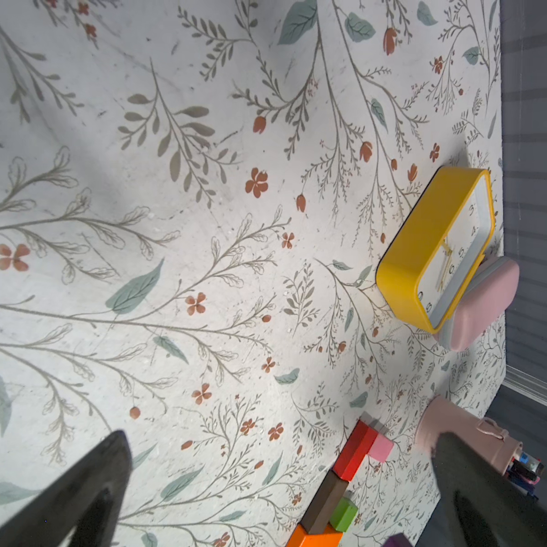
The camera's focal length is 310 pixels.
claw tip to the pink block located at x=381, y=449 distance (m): 0.340
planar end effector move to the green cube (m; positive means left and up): [-0.075, -0.313]
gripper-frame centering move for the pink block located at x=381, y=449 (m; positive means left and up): [-0.118, -0.262]
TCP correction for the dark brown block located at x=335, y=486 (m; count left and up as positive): [-0.055, -0.252]
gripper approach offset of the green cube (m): 0.145
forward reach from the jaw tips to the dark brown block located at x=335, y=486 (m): 0.136
